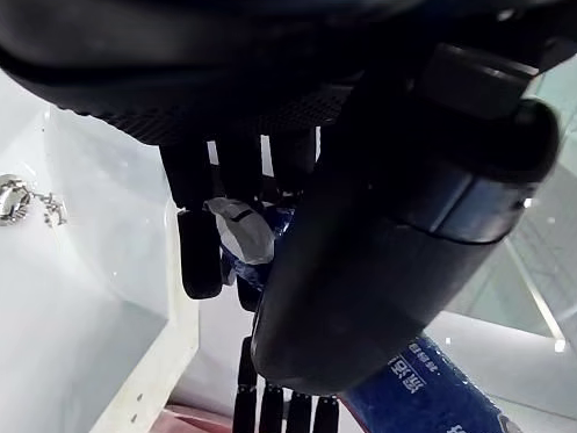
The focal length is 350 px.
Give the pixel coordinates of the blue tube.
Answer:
(456, 411)

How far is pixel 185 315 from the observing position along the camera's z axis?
0.592 meters

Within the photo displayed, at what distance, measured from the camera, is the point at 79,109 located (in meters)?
0.064

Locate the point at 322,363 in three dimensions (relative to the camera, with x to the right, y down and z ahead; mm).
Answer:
(6, 27, 63)

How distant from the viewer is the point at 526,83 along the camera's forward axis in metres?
0.045

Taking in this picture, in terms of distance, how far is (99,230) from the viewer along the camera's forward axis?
1.487 feet

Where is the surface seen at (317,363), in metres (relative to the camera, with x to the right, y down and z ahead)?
(0.005, 0.027, 0.063)

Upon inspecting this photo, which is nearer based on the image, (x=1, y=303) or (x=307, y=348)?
(x=307, y=348)

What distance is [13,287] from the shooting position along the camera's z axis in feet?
1.292

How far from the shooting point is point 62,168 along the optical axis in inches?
16.16

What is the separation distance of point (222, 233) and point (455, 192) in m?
0.080

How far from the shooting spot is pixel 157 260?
1.578 ft

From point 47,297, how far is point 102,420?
0.558 ft

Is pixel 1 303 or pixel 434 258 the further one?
pixel 1 303

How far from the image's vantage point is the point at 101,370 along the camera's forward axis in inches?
16.84

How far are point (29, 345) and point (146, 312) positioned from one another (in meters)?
0.154

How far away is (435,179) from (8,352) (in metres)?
0.494
